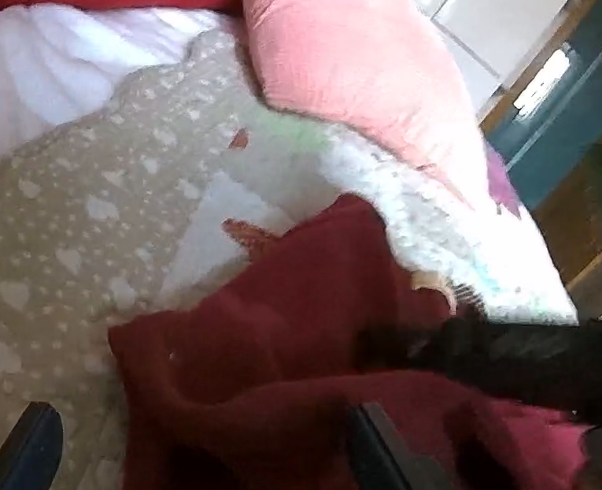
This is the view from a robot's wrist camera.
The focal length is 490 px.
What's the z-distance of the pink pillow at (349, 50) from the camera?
around 45.6 centimetres
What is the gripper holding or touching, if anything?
Possibly touching dark red cloth; no clear grip
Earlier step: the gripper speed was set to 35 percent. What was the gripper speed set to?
The gripper speed was set to 35 percent.
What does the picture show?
A dark red cloth lies crumpled on a bed with a patterned cover and a pink pillow, with dark gripper fingers at the bottom edge.
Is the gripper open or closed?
Open
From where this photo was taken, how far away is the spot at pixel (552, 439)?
around 29.8 centimetres
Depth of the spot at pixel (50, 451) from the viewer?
around 8.9 centimetres
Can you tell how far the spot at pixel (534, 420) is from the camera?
around 30.7 centimetres
